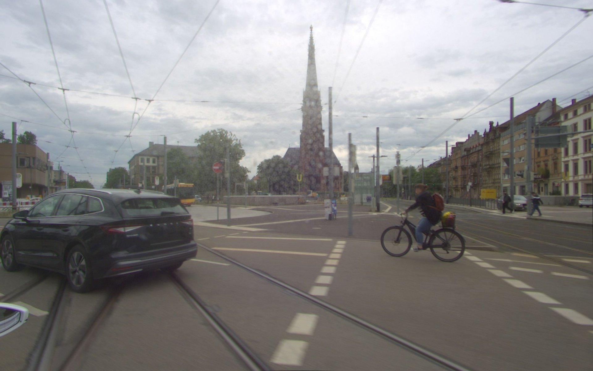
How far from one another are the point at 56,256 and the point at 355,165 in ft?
29.5

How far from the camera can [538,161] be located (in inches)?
2582

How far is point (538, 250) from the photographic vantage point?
8.43m

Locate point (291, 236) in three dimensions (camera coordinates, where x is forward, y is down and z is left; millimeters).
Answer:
(10914, 1585, 191)

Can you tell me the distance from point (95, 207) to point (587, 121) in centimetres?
7046

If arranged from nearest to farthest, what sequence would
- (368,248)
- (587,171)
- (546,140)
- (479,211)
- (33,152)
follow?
(368,248)
(546,140)
(479,211)
(33,152)
(587,171)

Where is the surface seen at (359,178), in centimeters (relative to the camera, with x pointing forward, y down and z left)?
(4068, -165, -844)

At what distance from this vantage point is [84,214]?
16.0 ft

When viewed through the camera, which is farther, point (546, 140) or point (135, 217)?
point (546, 140)

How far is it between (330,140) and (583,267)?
43.6 feet

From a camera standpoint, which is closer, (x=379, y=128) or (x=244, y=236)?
(x=244, y=236)

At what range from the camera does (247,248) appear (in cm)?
881

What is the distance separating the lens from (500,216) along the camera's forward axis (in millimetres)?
22400

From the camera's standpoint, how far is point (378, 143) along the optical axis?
27.2 metres

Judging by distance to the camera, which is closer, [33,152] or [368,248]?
[368,248]

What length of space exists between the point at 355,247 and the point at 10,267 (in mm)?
7924

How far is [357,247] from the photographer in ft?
28.7

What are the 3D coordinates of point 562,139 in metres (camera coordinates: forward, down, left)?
(21.48, -3.51, -18.80)

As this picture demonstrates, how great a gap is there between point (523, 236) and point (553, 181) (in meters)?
64.3

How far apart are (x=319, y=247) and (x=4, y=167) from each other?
45.8m

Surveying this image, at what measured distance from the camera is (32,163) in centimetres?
3818

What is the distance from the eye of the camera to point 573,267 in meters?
6.63

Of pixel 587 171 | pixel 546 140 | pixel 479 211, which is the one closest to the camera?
pixel 546 140
